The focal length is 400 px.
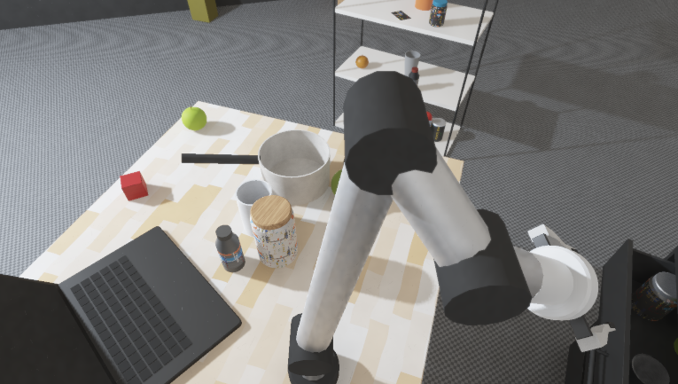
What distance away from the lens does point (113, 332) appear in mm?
728

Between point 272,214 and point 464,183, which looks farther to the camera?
point 464,183

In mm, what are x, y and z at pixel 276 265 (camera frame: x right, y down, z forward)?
(-128, 151, 824)

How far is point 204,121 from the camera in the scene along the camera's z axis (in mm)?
1123

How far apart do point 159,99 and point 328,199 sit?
6.137 feet

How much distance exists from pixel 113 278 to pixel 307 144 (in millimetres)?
524

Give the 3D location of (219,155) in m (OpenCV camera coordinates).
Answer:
(-0.271, -0.082, 0.910)

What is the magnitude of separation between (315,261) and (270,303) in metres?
0.128

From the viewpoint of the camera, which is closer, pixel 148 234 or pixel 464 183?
pixel 148 234

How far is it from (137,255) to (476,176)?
63.30 inches

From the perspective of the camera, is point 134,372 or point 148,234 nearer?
point 134,372

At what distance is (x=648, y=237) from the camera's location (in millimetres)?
1737

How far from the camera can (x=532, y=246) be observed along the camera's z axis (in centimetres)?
169.7

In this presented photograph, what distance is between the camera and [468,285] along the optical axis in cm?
29.1

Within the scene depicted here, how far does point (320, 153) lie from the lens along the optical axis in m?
1.021

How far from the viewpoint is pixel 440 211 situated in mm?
297

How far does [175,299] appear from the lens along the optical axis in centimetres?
77.4

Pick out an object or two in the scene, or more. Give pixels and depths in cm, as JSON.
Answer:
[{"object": "jar", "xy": [274, 231], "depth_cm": 74.5}, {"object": "cube", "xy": [134, 185], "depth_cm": 93.7}, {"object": "laptop", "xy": [94, 328], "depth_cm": 73.2}, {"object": "pot", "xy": [286, 161], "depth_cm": 105.4}]
